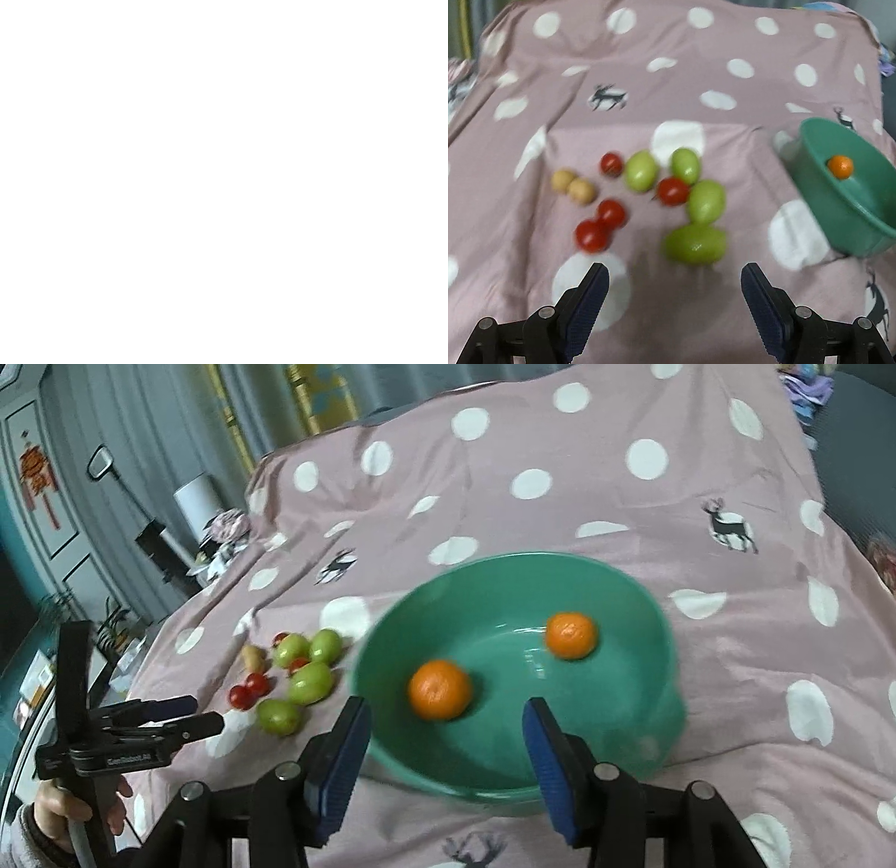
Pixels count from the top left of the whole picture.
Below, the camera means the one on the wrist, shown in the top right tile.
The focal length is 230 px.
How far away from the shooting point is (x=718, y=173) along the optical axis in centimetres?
27.1

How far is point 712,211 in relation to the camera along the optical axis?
204 millimetres

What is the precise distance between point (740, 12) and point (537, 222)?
697mm

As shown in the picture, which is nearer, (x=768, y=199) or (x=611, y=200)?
(x=611, y=200)

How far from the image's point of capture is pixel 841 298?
5.46 inches

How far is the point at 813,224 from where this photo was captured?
194mm

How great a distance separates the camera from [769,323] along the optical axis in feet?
0.228

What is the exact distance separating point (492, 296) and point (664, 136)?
9.70 inches

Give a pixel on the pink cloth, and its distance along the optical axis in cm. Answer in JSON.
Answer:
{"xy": [678, 62], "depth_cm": 48.8}

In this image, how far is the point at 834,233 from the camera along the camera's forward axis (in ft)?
0.623

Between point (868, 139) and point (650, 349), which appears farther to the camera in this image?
point (868, 139)

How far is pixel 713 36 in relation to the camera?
20.13 inches

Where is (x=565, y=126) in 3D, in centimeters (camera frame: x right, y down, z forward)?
(-13.8, -7.5, 27.1)

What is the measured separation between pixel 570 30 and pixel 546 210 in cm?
48.2

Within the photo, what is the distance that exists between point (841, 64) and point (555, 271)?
31.14 inches

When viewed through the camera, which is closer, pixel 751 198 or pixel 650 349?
pixel 650 349

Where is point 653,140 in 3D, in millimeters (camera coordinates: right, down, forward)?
(-22, -50, 277)

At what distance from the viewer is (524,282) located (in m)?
0.142
